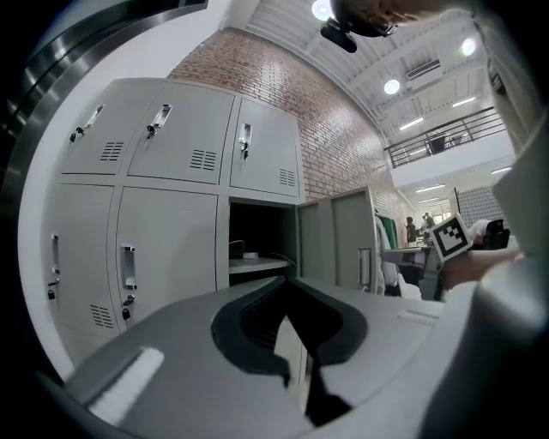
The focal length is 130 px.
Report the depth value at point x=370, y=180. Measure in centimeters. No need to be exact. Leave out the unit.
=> 167
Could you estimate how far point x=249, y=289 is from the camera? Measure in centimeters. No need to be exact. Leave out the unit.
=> 8
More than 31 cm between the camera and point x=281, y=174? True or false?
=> true
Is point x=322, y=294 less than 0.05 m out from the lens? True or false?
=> false
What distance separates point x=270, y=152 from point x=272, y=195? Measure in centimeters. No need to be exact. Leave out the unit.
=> 17
